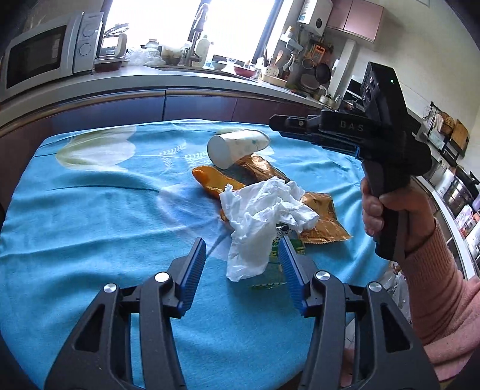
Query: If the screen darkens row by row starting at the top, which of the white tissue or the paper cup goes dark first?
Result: the paper cup
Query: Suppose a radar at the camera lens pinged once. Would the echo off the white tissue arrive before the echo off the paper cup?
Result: yes
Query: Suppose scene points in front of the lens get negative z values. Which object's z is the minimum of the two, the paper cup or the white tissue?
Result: the paper cup
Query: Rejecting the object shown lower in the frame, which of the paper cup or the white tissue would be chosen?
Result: the paper cup
